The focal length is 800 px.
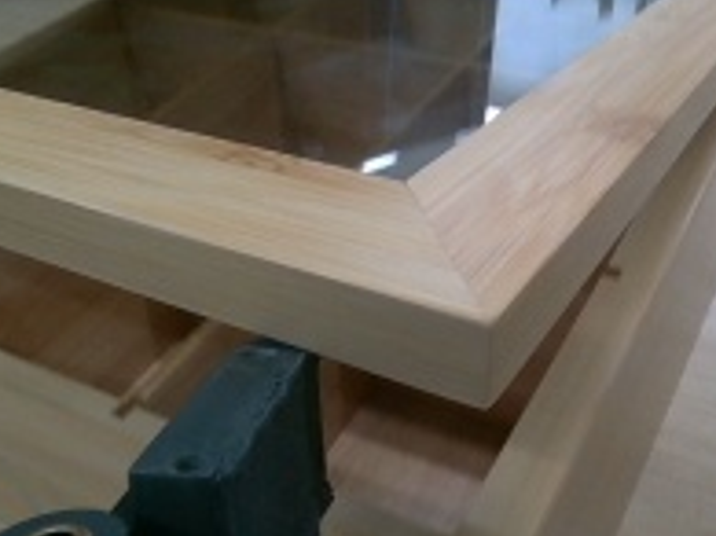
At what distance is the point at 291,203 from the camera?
3.95 inches

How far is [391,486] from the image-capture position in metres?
0.21

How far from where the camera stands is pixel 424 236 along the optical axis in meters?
0.09

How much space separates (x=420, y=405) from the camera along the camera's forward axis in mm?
231

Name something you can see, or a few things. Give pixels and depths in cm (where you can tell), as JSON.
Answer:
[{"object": "box wall", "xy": [604, 501]}, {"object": "lid", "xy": [258, 240], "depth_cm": 9.4}]

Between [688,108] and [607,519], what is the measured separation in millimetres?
92

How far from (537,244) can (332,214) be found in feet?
0.08

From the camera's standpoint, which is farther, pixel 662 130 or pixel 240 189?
pixel 662 130

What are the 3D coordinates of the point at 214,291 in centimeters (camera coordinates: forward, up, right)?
(9.8, -0.3, -1.6)

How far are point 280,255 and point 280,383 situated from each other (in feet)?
0.05

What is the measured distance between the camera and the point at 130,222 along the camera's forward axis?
100 mm

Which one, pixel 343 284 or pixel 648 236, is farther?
pixel 648 236

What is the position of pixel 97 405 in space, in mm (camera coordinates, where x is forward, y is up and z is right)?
(152, -25, -46)

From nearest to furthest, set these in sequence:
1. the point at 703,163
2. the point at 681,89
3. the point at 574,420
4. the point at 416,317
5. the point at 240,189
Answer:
1. the point at 416,317
2. the point at 240,189
3. the point at 574,420
4. the point at 681,89
5. the point at 703,163

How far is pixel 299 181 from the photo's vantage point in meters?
0.11

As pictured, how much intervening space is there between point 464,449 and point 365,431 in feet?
0.10

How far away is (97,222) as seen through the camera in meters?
0.10

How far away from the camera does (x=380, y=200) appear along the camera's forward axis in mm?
100
